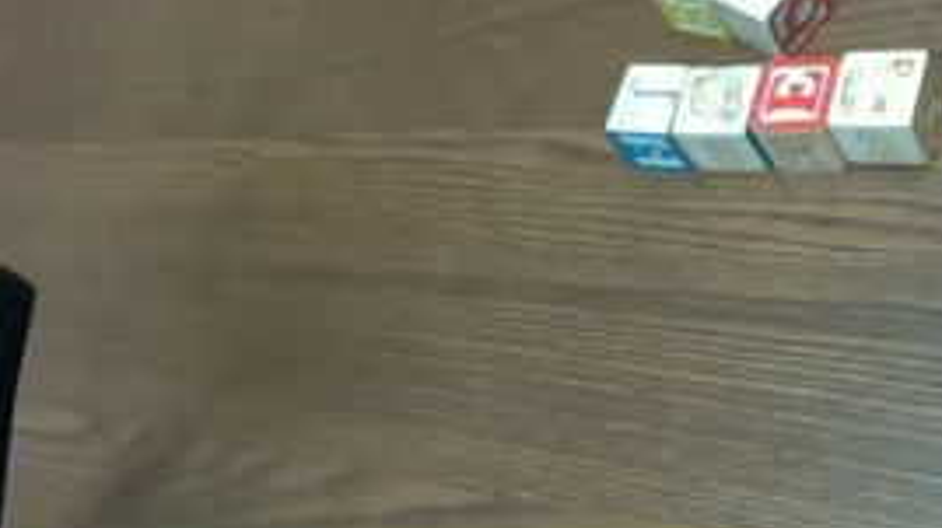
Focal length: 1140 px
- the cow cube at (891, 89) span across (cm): 4
